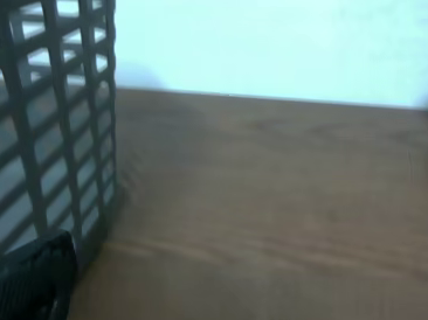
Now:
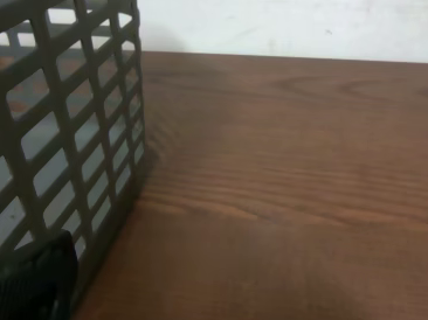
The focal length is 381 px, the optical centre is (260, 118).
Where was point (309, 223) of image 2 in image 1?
[276, 267]
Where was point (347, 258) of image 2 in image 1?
[313, 304]
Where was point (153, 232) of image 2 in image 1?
[119, 276]
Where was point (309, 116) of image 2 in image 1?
[282, 157]
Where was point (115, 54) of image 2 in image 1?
[88, 98]
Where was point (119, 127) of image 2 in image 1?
[89, 169]
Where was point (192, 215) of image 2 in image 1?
[159, 258]
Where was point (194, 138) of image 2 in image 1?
[167, 177]
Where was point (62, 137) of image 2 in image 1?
[28, 181]
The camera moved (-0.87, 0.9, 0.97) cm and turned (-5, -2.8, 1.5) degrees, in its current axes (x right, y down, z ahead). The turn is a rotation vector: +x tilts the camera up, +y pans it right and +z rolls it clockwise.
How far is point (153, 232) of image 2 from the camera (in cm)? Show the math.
Match in image 1: (119, 276)
Lens distortion: small
Without the rotation = (119, 276) rotated by (5, 2.8, -1.5) degrees = (147, 239)
Disparity in y = 239 - 232 = 7 px, too small to triangulate
Estimated depth ≈ 31.3 cm
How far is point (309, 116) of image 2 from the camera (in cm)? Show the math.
Match in image 1: (282, 157)
Lens distortion: small
Without the rotation = (282, 157) rotated by (5, 2.8, -1.5) degrees = (301, 123)
Disparity in x = 301 - 309 = -8 px, too small to triangulate
Estimated depth ≈ 46.7 cm
